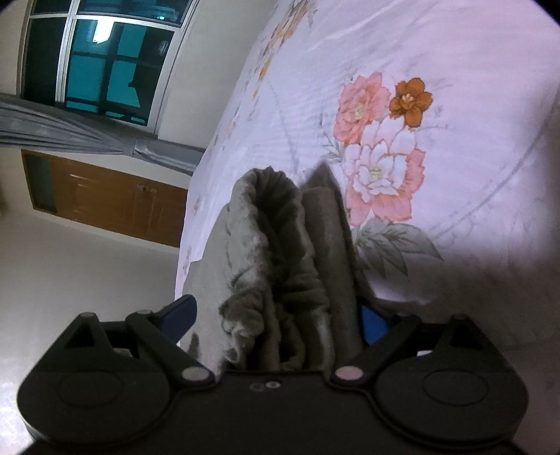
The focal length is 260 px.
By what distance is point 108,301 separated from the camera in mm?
2065

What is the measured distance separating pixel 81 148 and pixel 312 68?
6.613ft

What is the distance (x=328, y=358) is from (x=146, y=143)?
193.8 cm

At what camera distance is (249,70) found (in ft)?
2.325

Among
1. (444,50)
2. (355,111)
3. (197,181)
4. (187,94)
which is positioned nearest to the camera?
(444,50)

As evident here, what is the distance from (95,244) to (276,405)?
2966 millimetres

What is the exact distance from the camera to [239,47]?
1.243 m

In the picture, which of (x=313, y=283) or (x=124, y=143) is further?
(x=124, y=143)

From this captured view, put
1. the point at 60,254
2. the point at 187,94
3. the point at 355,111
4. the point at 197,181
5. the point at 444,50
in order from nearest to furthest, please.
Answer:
1. the point at 444,50
2. the point at 355,111
3. the point at 197,181
4. the point at 187,94
5. the point at 60,254

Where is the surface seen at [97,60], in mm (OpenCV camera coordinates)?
(-1274, -1278, 1178)

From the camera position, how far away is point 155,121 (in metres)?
1.630

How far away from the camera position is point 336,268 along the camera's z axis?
0.417 feet

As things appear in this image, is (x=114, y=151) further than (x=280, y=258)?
Yes

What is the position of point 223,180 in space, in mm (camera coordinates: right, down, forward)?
(-111, -125, 532)

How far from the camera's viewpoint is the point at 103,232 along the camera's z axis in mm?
2378

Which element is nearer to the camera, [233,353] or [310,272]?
[233,353]

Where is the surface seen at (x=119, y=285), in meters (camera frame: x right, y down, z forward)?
(-1.555, 0.449, 2.213)

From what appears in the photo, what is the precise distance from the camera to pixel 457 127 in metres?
0.077

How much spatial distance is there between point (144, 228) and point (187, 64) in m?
1.669

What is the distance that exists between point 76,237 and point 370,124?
3.034m

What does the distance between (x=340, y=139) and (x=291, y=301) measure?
0.105 meters

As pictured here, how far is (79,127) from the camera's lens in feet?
4.407

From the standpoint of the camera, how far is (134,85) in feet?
4.624
